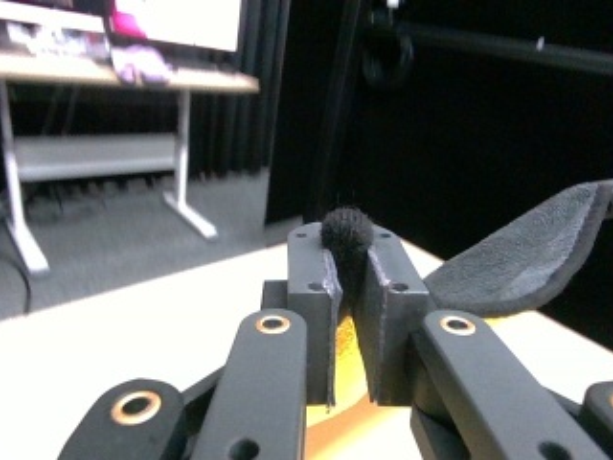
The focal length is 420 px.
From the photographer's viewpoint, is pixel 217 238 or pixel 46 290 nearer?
pixel 46 290

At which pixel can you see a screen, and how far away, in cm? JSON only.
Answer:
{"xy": [192, 22], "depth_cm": 219.8}

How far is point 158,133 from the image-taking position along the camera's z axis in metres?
2.452

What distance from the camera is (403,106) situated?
4.730ft

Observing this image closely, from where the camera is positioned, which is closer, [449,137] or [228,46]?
[449,137]

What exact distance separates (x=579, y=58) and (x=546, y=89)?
0.322 ft

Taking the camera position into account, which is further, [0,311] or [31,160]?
[31,160]

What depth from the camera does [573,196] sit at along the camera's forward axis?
1.083 ft

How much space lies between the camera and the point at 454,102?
130.2cm

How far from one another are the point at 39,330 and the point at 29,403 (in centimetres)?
9.5

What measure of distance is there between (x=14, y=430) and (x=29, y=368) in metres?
0.067

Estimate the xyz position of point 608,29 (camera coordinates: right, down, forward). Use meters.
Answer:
(0.728, -0.483, 1.002)

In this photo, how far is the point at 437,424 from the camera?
2.75 inches

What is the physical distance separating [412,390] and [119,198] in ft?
8.502

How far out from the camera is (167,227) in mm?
2191

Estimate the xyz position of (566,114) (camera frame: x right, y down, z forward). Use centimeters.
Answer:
(67.8, -30.3, 108.6)

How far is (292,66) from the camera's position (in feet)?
5.717

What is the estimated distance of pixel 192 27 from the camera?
7.256 ft
